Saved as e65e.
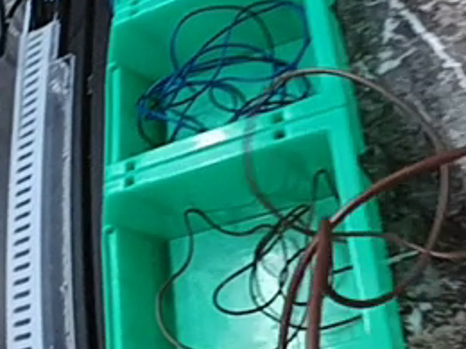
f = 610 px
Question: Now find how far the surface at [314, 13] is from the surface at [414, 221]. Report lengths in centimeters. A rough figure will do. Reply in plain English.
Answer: The direct distance between the surface at [414, 221] and the surface at [314, 13] works out to 13 cm.

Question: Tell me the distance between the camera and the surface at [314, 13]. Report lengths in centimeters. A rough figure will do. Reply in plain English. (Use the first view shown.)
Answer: The camera is separated from the surface at [314, 13] by 32 cm.

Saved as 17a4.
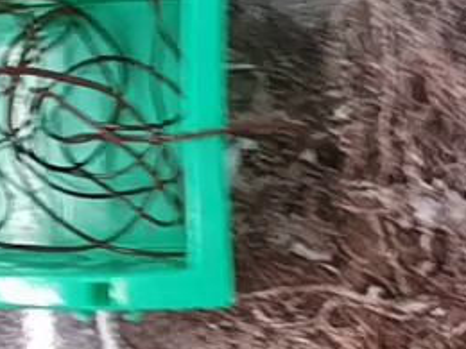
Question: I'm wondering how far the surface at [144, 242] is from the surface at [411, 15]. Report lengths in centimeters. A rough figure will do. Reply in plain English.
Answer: The straight-line distance between the surface at [411, 15] and the surface at [144, 242] is 14 cm.

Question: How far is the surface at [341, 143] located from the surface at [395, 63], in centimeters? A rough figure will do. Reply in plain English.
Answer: The distance of the surface at [341, 143] from the surface at [395, 63] is about 4 cm.

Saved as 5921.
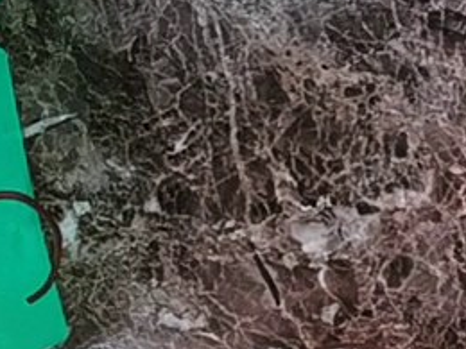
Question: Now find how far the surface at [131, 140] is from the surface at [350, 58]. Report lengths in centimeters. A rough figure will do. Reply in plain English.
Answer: The surface at [350, 58] and the surface at [131, 140] are 8 cm apart.

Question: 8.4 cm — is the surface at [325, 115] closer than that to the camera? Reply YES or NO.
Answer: NO

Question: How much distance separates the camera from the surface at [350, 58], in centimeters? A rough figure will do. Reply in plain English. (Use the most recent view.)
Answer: Relative to the camera, the surface at [350, 58] sits at a depth of 19 cm.

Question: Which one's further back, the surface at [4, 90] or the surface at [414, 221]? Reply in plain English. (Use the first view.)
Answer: Of the surface at [4, 90] and the surface at [414, 221], the camera is farther from the surface at [4, 90].

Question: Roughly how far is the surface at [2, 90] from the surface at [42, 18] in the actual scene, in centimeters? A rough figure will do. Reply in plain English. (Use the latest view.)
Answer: The actual distance between the surface at [2, 90] and the surface at [42, 18] is close to 3 cm.

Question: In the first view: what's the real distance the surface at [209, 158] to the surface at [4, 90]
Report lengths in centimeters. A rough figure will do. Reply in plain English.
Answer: The real-world distance between the surface at [209, 158] and the surface at [4, 90] is approximately 32 cm.

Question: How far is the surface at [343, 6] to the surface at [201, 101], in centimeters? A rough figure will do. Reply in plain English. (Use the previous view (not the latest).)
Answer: The segment joining the surface at [343, 6] and the surface at [201, 101] has a length of 11 cm.

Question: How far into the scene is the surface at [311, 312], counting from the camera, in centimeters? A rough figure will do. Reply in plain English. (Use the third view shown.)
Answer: Relative to the camera, the surface at [311, 312] sits at a depth of 19 cm.

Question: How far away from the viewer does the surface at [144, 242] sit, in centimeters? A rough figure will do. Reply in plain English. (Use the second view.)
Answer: The surface at [144, 242] lies at roughly 24 cm from the camera.

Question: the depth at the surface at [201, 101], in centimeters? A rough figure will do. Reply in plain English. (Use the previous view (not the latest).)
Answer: The picture puts the surface at [201, 101] at a depth of 16 cm.

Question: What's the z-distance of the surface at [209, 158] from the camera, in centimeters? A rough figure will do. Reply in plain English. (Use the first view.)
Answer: In camera coordinates, the surface at [209, 158] has a depth of 31 cm.

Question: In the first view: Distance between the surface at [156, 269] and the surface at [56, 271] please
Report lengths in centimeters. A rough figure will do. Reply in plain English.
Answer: The real-world distance between the surface at [156, 269] and the surface at [56, 271] is approximately 10 cm.

